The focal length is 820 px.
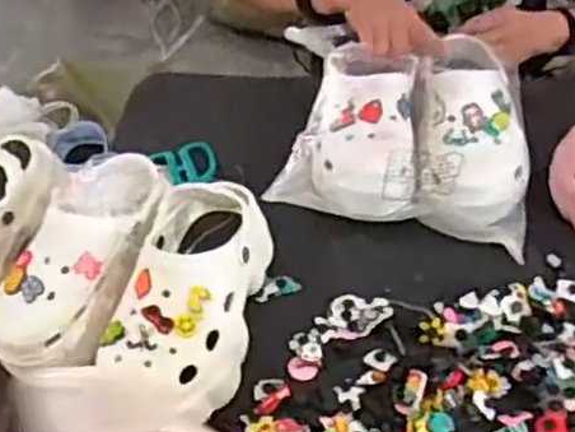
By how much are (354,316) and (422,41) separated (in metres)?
0.343

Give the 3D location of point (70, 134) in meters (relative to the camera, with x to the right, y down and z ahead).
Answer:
(-0.288, -0.107, 1.083)

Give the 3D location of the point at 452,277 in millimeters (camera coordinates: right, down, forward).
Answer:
(170, 64, 852)

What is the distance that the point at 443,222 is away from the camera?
0.840 meters

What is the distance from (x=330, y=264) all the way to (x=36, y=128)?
1.413ft

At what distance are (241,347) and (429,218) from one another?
250mm

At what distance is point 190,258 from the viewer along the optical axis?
0.725 meters

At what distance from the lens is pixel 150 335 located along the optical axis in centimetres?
69.4

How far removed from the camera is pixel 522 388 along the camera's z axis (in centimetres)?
71.1

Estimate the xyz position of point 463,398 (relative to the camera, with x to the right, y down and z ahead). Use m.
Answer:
(0.153, 0.159, 0.705)

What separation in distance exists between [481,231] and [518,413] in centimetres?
20.0

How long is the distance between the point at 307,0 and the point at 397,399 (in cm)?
52.2

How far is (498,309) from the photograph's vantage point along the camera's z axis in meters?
0.769

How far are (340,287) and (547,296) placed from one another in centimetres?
21.3

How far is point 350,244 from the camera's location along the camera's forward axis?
2.880ft

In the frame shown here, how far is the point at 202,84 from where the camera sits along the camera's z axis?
972 mm

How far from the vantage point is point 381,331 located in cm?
77.2

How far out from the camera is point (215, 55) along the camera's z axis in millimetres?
2466
